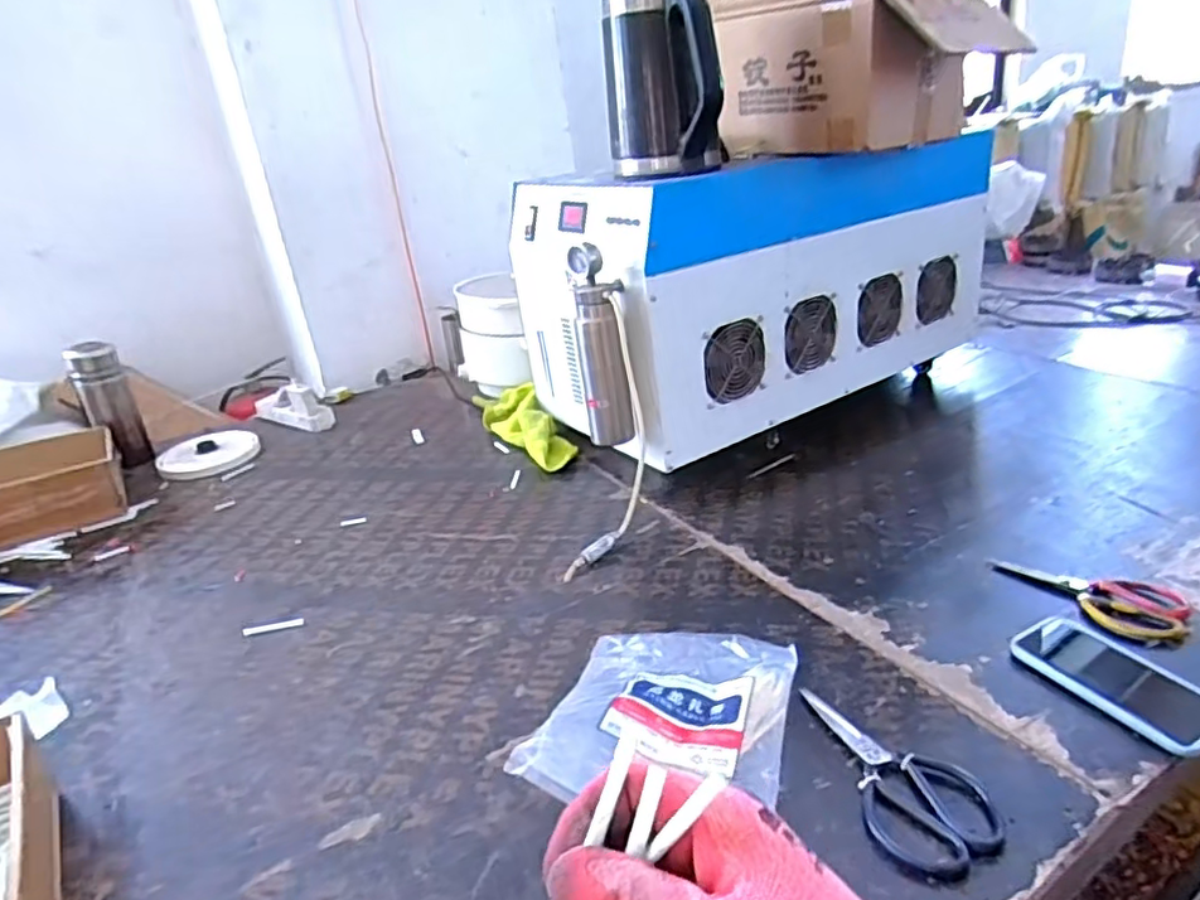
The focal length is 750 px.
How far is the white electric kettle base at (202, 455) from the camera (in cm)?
134.7
